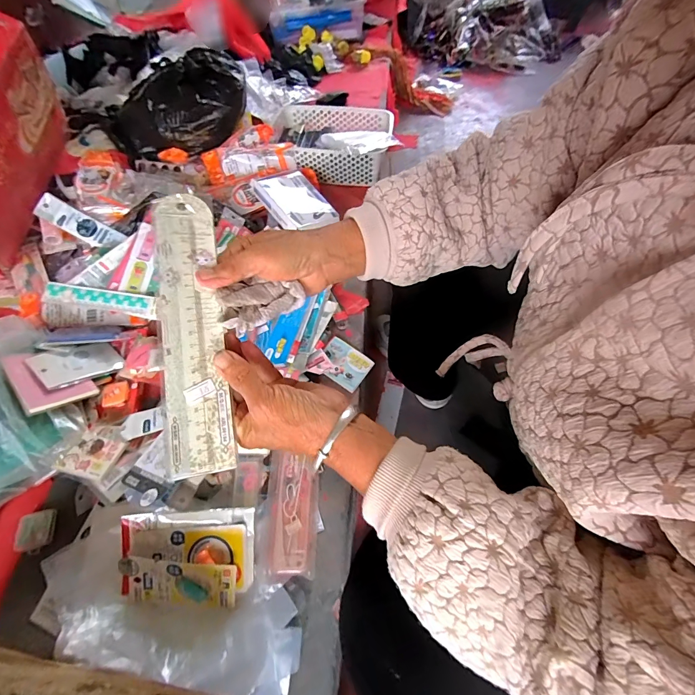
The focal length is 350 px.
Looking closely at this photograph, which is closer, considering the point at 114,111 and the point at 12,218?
the point at 12,218

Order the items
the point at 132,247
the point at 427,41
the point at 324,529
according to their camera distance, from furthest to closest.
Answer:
the point at 427,41 > the point at 132,247 > the point at 324,529

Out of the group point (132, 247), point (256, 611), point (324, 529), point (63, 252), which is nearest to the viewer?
point (256, 611)

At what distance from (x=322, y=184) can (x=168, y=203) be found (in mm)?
649

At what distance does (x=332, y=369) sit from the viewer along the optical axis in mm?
594

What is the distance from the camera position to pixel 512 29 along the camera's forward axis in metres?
1.592

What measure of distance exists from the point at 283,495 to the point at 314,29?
1.503 metres

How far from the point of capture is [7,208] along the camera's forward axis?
2.096ft

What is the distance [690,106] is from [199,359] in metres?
0.304

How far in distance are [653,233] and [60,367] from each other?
71.6 centimetres

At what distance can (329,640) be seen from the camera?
42.7 cm

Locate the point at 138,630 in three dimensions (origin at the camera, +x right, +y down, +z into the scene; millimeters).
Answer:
(-252, 341, 418)

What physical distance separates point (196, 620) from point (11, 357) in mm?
465

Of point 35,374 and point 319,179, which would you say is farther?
point 319,179

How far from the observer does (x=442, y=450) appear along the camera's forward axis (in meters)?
0.250

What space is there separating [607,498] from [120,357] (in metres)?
0.691

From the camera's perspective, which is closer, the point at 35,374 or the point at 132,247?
the point at 35,374

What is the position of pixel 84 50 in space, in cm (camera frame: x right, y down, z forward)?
(-77.3, -87.3, 101.8)

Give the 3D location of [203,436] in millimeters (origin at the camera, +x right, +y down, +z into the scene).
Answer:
(-107, 66, 257)

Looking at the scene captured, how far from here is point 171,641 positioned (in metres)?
0.421

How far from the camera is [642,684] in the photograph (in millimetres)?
144

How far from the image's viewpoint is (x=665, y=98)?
0.168 meters

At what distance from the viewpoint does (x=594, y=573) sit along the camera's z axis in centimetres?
18.5
